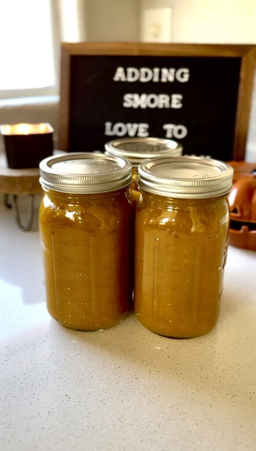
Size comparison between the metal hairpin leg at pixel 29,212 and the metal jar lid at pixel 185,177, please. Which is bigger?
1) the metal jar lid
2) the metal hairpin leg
1)
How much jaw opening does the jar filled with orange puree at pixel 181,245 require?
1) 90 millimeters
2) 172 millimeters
1)
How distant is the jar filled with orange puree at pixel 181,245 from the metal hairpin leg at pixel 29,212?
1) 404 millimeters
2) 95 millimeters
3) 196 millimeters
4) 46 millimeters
1)
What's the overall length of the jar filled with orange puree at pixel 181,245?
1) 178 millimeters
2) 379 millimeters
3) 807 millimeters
1)
